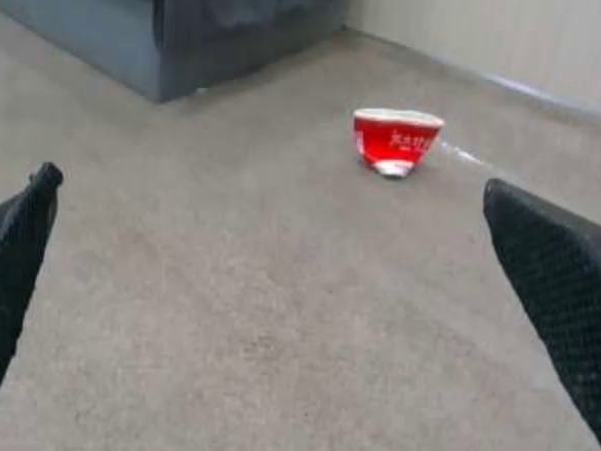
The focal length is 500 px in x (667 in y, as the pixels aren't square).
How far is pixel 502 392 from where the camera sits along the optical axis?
571mm

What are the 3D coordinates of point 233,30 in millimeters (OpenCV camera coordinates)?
(-143, -310, 1044)

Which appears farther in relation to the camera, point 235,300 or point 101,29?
point 101,29

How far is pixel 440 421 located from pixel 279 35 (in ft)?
2.960

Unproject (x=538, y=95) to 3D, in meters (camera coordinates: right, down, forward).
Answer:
(0.587, -0.243, 1.319)

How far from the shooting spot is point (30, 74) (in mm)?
1038

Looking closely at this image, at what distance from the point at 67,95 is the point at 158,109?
198 millimetres

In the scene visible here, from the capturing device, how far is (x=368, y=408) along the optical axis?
0.533 meters

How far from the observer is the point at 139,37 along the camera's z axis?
964mm

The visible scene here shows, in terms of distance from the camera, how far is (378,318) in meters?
0.634

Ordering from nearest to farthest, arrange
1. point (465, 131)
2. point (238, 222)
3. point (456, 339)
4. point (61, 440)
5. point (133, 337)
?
point (61, 440)
point (133, 337)
point (456, 339)
point (238, 222)
point (465, 131)

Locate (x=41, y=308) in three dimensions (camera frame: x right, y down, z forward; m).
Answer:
(-0.313, 0.076, 0.573)

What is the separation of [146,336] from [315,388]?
7.77 inches

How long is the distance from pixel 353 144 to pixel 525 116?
0.473m

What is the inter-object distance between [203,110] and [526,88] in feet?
2.722

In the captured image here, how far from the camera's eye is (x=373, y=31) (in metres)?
1.493

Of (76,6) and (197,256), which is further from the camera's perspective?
(76,6)

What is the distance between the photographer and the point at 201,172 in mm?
847

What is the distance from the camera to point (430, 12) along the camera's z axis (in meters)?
1.399

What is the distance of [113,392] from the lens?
19.67 inches

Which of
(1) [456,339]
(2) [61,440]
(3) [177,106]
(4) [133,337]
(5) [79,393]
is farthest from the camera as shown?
(3) [177,106]

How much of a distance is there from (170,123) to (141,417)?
565mm

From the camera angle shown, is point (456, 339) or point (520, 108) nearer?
point (456, 339)
